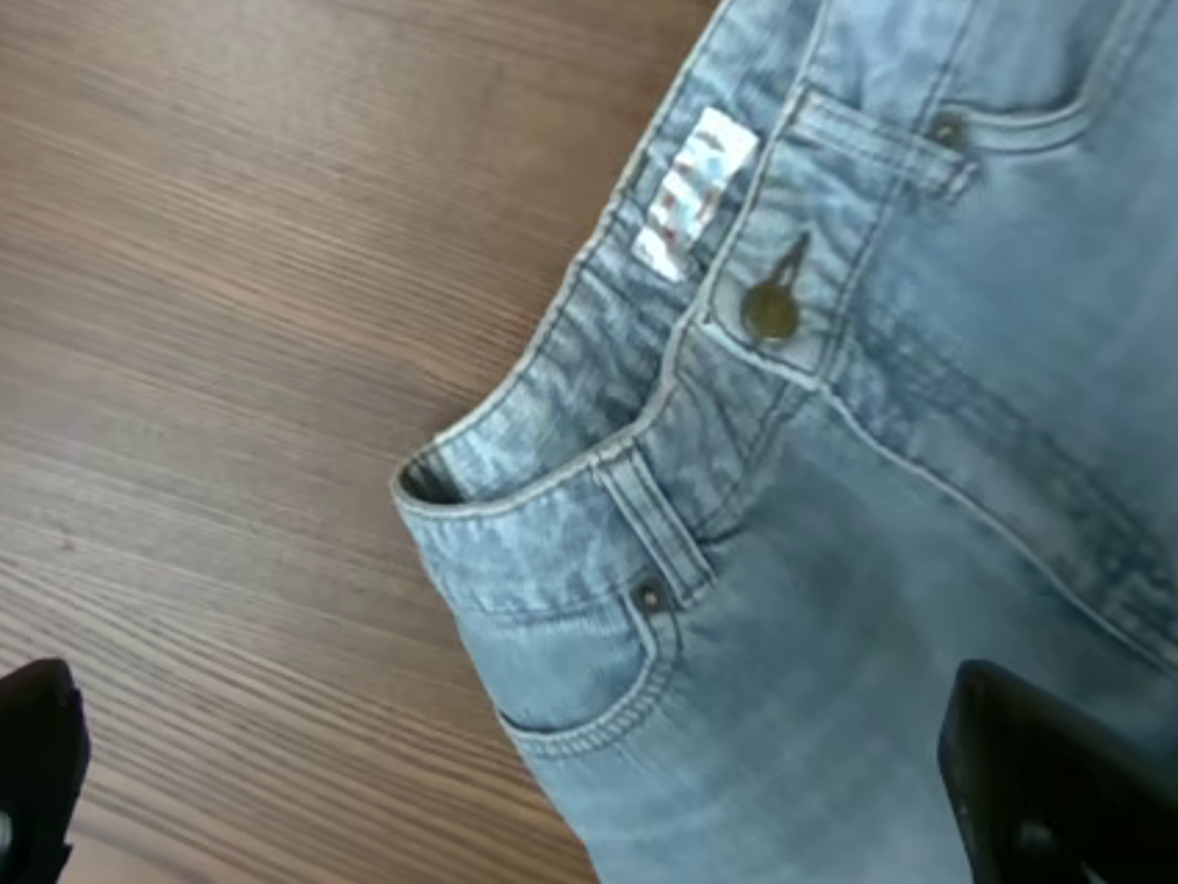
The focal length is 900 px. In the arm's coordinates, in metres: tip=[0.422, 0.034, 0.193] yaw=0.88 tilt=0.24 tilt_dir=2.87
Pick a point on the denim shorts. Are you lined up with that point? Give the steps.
Denim shorts: at (1026, 455)
Going straight down, the gripper lands at: (574, 366)
Error right in the picture: about 0.143 m
Error up in the picture: about -0.031 m
Picture right, in the arm's axes = (cos(yaw), sin(yaw)) = (cos(0.88), sin(0.88)) = (0.637, 0.771)
Picture up, in the arm's axes = (-sin(yaw), cos(yaw)) = (-0.771, 0.637)
Move = error right * picture right + error up * picture up = 0.143 * (0.637, 0.771) + (-0.031) * (-0.771, 0.637) = (0.115, 0.091) m
Goal = tip + move = (0.422, 0.034) + (0.115, 0.091) = (0.537, 0.125) m
Length of the move = sqrt(0.115^2 + 0.091^2) = 0.147 m
Lined up (within 0.02 m)? 0.147 >= 0.02, so no
